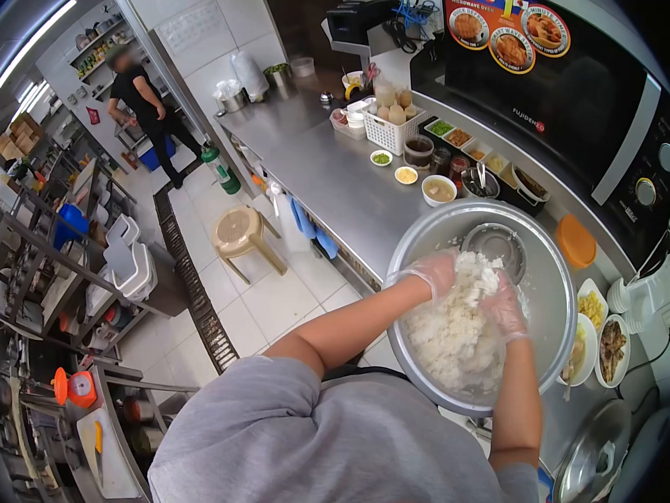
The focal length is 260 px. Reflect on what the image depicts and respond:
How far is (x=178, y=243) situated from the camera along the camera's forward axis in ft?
6.594

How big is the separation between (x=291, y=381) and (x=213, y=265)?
186.5cm

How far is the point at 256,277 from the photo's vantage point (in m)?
1.729

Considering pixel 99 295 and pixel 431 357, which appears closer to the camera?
pixel 431 357

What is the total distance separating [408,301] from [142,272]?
1533 millimetres

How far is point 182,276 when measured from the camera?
6.114 ft

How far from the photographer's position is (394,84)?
0.744 m

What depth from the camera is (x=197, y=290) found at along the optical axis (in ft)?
5.796

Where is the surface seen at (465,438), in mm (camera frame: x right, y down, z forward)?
(149, 201, 197)

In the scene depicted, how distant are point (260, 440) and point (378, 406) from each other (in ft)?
0.391

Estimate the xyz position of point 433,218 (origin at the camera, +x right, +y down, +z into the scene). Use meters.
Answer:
(0.204, -0.069, 0.505)

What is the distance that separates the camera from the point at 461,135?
732 millimetres

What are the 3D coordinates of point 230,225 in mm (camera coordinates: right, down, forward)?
(-607, -153, 1408)

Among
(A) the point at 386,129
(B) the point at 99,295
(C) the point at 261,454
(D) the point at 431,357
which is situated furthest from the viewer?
(B) the point at 99,295

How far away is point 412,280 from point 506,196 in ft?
1.534

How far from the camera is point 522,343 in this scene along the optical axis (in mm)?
317

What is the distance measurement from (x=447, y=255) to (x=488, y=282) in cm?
9.3

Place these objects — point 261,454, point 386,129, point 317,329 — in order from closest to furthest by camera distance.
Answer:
point 261,454, point 317,329, point 386,129

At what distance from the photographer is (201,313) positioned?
1654 mm

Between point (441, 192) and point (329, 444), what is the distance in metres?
0.706

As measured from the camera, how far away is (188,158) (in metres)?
2.626

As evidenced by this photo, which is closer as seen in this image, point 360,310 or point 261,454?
point 261,454

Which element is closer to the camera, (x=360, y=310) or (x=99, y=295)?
(x=360, y=310)
